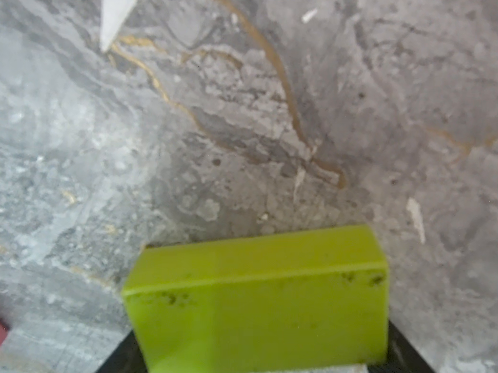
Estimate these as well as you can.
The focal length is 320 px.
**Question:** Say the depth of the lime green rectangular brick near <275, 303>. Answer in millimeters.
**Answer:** 72 millimeters

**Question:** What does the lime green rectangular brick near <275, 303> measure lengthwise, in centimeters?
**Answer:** 5.9 centimeters

